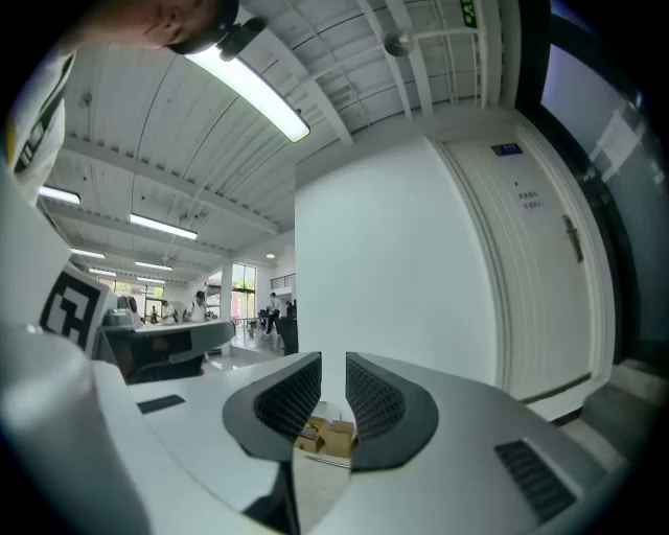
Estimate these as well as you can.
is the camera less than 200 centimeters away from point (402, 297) yes
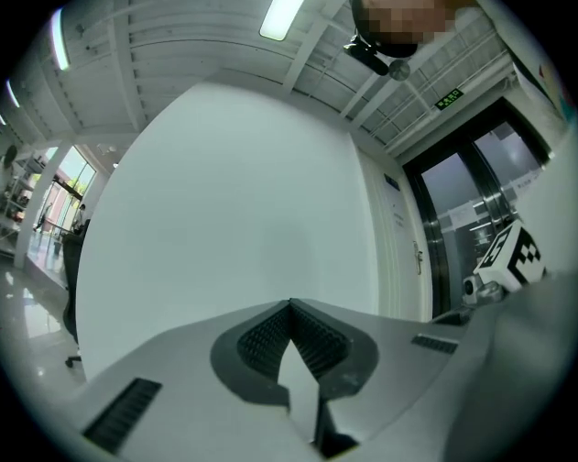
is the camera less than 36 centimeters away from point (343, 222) no
